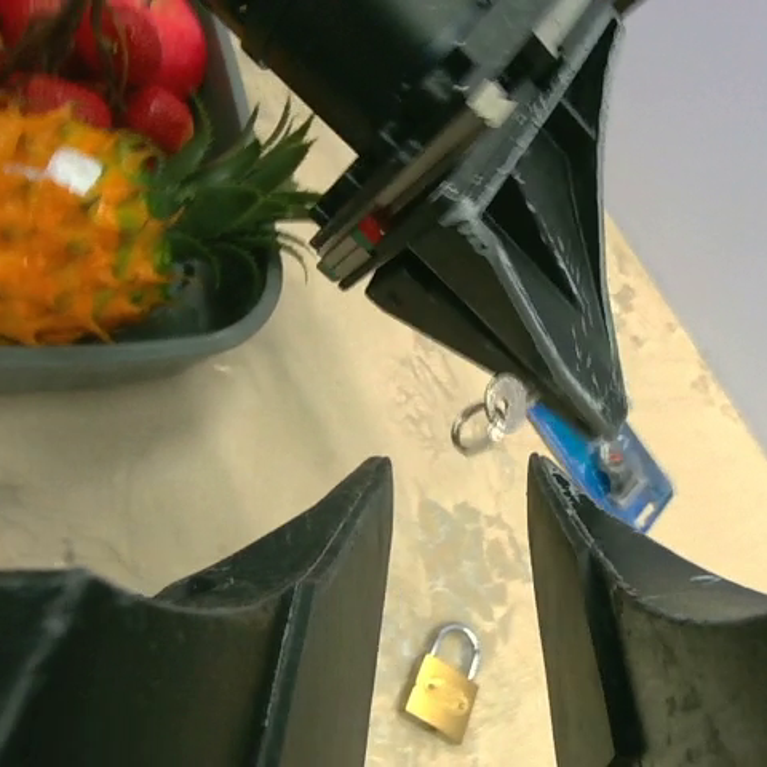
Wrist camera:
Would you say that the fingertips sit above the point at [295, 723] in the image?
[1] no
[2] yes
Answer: 2
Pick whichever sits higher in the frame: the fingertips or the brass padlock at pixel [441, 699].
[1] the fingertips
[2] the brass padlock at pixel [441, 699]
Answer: 1
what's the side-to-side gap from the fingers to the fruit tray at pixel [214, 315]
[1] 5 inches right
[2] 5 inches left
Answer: 2
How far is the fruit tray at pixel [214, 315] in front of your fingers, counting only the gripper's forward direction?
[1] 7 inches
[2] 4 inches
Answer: 1
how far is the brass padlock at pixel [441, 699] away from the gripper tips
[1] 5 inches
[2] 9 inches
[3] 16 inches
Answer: 2
